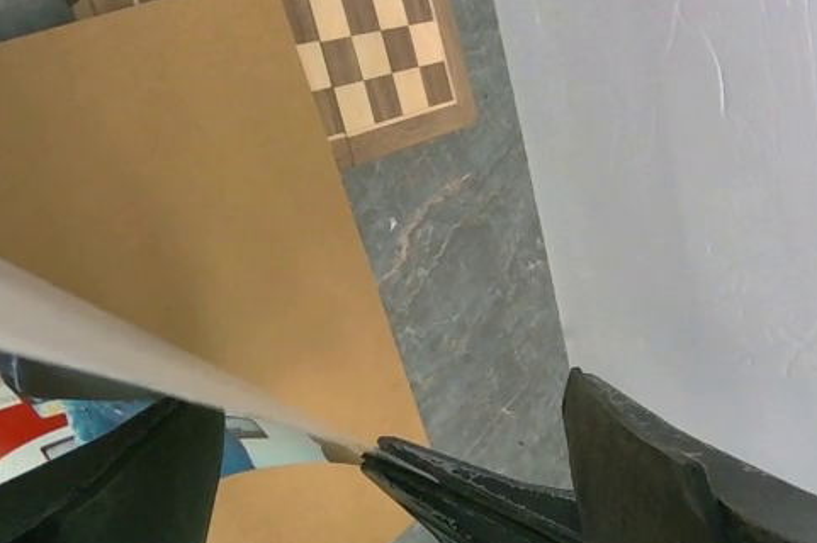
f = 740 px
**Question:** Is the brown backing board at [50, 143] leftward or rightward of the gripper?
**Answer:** left

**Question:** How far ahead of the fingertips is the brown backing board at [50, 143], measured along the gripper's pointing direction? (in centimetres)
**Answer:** 21.3 centimetres

